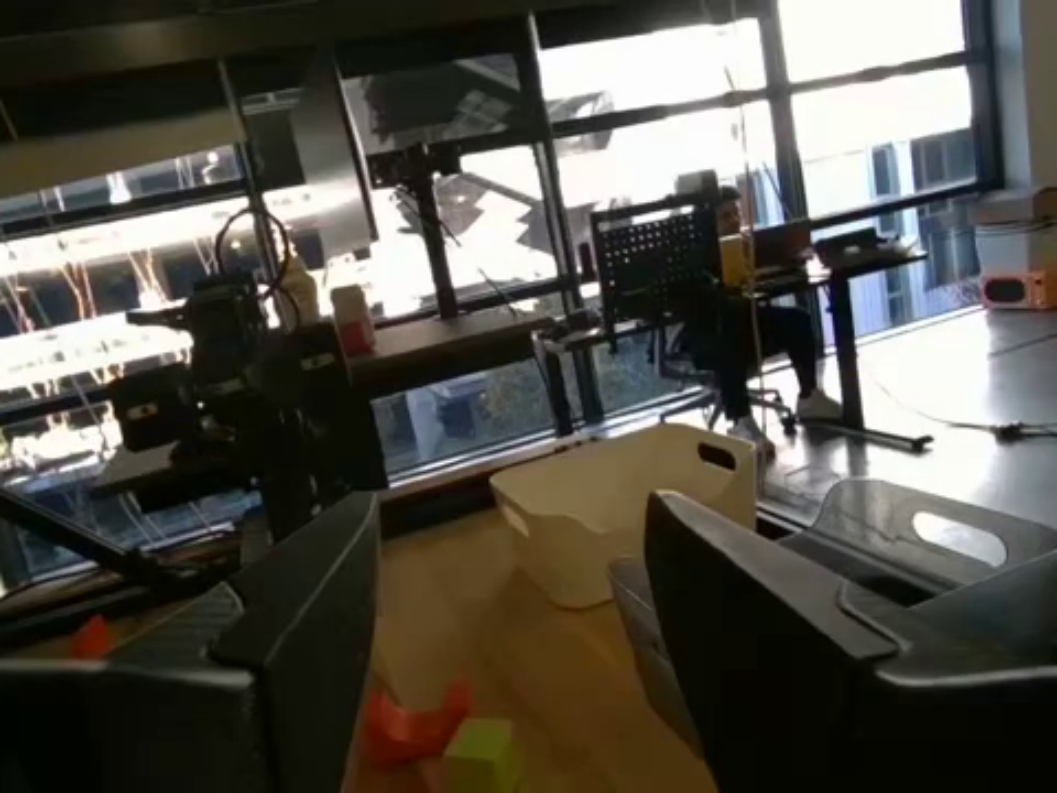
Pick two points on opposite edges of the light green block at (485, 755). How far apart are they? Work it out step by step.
Real size ≈ 3.9 cm
Edge pixels: (445, 755), (518, 755)
Apparent size = 518 - 445 = 73 px
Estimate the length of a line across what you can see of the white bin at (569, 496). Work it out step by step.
Real size ≈ 20.1 cm
Edge pixels: (515, 548), (753, 474)
Apparent size = sqrt((753 - 515)^2 + (548 - 474)^2) = 249 px
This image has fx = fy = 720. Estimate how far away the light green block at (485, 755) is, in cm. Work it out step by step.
Depth = focal length * real size / apparent size = 720 * 3.9 / 73 = 38.5 cm
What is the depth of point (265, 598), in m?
0.071
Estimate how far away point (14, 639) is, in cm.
69.1
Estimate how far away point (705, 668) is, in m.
0.086
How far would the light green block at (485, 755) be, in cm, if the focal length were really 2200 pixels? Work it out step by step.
Depth = focal length * real size / apparent size = 2200 * 3.9 / 73 = 117.5 cm
